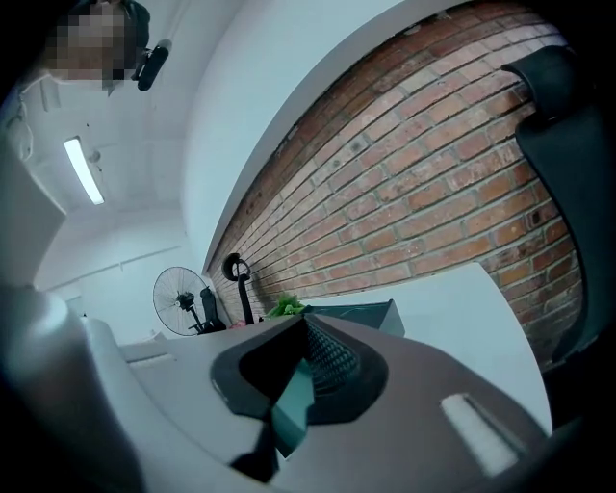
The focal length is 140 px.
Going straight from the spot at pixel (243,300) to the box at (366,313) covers 618 millimetres.
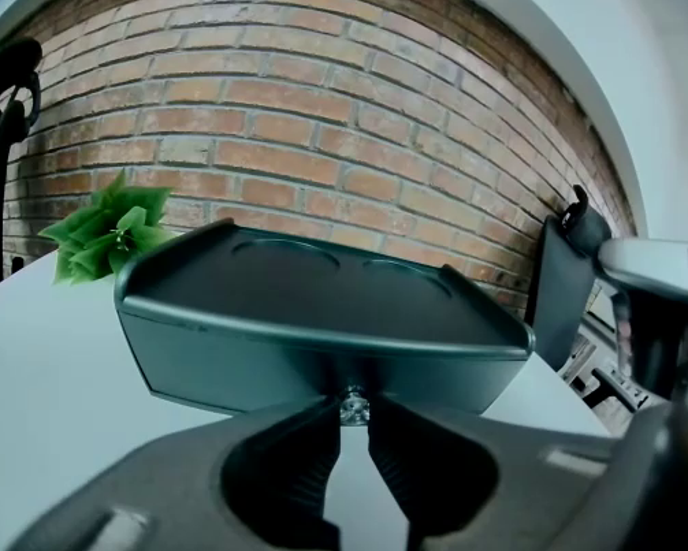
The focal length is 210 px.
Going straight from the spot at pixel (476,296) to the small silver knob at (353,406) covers 130 millimetres.
